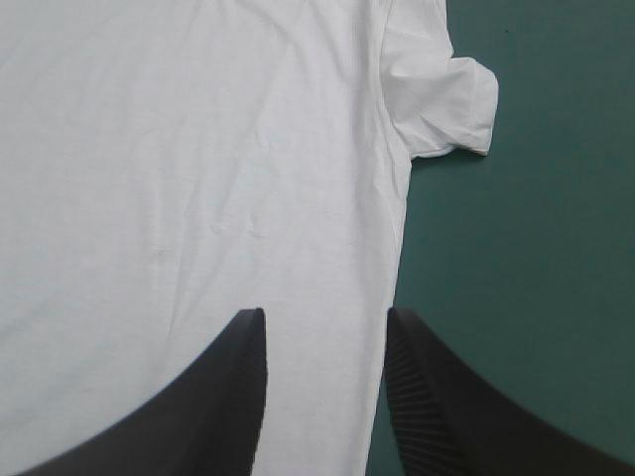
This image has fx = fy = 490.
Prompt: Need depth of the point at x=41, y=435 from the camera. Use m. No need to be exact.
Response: ~0.28 meters.

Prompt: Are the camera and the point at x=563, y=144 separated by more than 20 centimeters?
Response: Yes.

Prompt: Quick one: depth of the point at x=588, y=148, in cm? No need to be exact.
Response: ~38 centimeters.

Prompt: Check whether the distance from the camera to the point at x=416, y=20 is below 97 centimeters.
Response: Yes.

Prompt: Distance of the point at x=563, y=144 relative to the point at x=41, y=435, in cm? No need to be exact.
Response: ~41 centimeters.

